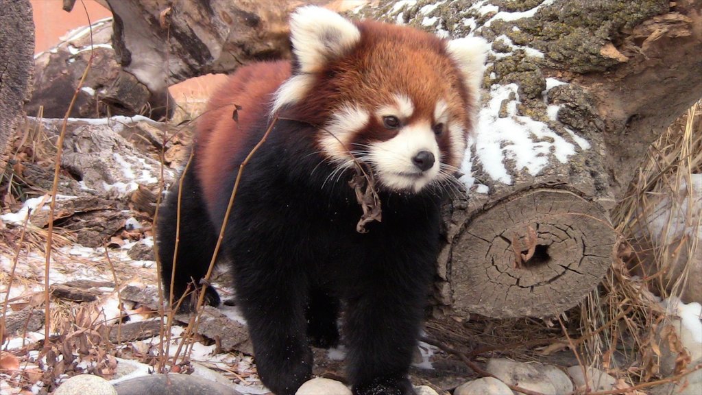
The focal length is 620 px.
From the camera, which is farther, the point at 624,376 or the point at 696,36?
the point at 624,376

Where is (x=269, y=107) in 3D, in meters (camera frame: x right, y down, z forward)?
(-0.34, -0.37, 2.57)

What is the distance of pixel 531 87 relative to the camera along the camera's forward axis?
9.49 ft

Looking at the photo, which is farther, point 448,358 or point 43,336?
point 448,358

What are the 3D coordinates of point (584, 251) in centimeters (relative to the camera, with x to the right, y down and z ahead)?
(98, 23, 261)

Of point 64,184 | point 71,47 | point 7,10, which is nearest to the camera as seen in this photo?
point 7,10

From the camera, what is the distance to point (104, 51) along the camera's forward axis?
6.24m

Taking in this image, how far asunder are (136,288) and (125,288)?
0.06 metres

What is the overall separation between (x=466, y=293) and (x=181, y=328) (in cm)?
147

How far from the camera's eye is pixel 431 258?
2584 millimetres

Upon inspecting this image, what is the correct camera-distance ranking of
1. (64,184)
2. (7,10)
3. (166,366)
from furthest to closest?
(64,184), (7,10), (166,366)

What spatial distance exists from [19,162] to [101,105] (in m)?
1.48

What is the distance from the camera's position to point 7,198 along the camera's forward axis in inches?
160

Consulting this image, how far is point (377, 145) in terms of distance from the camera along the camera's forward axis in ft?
7.36

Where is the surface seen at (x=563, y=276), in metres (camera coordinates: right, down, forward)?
(0.91, 0.34, 2.65)

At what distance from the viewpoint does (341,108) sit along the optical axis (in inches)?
90.3

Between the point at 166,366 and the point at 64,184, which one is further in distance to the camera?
the point at 64,184

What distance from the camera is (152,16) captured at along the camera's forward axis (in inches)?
187

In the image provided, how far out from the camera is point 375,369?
2604mm

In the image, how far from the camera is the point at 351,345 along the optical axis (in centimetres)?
267

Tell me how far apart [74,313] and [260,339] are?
1009 millimetres

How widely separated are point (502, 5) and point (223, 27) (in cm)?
241

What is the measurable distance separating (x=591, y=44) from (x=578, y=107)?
0.29 meters
